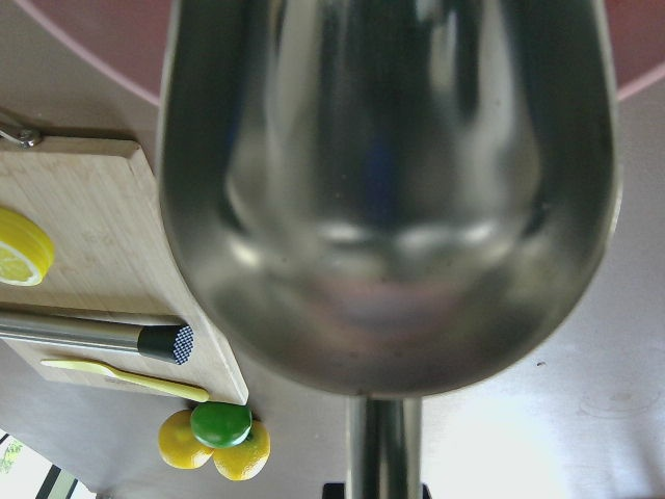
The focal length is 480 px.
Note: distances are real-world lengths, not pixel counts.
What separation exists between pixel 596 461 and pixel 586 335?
0.256 metres

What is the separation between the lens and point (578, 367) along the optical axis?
387 millimetres

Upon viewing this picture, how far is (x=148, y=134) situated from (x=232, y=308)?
20.4 cm

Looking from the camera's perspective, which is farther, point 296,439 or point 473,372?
point 296,439

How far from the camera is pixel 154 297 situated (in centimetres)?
37.5

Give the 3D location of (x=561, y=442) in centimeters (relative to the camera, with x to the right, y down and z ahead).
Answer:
(23.6, 20.2, 49.8)

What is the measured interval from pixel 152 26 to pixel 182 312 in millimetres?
275

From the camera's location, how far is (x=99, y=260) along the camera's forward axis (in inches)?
13.70

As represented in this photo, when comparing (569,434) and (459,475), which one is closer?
(569,434)

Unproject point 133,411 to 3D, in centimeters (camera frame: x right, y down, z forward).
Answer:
(-26.0, 21.2, 62.2)

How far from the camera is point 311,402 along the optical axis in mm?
517

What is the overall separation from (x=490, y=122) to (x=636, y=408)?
426 millimetres

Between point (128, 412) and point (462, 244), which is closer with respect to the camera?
point (462, 244)

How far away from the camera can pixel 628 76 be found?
12.3 cm

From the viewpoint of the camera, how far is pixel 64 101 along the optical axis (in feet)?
0.872

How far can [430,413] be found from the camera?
49.3cm

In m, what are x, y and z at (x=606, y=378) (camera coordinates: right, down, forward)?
(0.223, 0.107, 0.393)

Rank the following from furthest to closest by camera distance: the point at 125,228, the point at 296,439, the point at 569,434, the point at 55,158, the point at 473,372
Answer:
the point at 296,439, the point at 569,434, the point at 125,228, the point at 55,158, the point at 473,372

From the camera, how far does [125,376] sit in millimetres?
486

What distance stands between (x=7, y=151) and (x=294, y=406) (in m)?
0.375

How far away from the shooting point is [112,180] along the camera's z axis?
0.283 m

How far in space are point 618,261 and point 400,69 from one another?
0.246 m

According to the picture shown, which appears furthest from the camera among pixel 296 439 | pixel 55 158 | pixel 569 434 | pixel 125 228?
pixel 296 439
